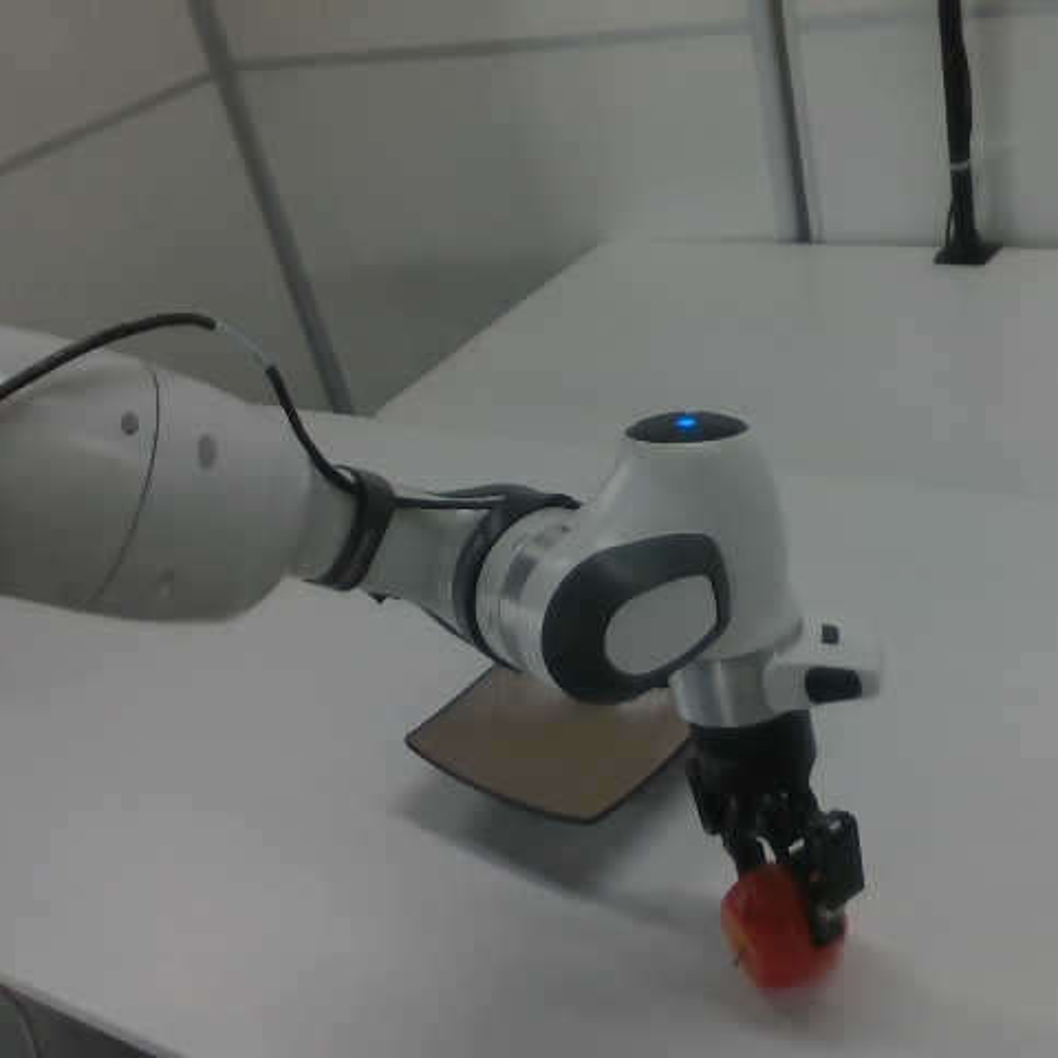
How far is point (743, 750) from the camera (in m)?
0.789
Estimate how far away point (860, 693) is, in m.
0.770
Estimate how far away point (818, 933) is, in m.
0.844
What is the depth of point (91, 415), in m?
0.517
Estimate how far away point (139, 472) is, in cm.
52.5
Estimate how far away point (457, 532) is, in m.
0.757
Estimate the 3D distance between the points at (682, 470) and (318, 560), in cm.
19.6
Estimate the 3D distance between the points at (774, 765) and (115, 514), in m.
0.415
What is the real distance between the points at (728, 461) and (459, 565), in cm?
16.2
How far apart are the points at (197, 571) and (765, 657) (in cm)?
33.1
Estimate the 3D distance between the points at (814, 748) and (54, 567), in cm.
45.8
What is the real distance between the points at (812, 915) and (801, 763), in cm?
10.6
